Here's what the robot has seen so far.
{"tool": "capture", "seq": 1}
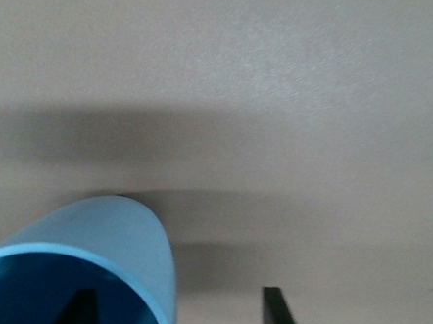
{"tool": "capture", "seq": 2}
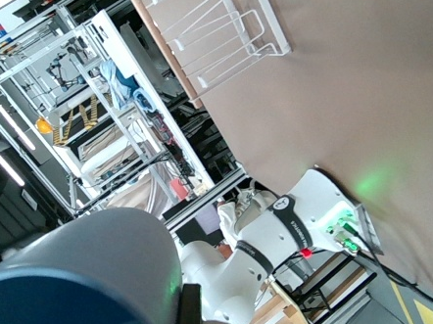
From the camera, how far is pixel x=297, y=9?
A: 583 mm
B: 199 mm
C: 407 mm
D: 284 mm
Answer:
A: 583 mm
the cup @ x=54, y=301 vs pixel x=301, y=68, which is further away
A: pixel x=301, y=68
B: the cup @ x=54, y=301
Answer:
A: pixel x=301, y=68
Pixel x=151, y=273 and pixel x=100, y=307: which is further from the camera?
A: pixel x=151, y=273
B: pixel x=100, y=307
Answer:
B: pixel x=100, y=307
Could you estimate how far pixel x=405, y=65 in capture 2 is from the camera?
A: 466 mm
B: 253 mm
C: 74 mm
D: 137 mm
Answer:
A: 466 mm
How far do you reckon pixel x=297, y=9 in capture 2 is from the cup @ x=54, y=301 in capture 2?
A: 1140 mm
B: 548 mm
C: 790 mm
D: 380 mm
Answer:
B: 548 mm
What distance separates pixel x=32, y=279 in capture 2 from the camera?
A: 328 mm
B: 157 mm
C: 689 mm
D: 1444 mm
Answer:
B: 157 mm
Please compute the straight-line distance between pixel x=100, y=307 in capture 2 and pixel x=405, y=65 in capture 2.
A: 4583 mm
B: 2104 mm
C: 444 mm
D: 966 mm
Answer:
C: 444 mm
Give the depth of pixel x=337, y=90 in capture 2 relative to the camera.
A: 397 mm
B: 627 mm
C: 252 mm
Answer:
B: 627 mm
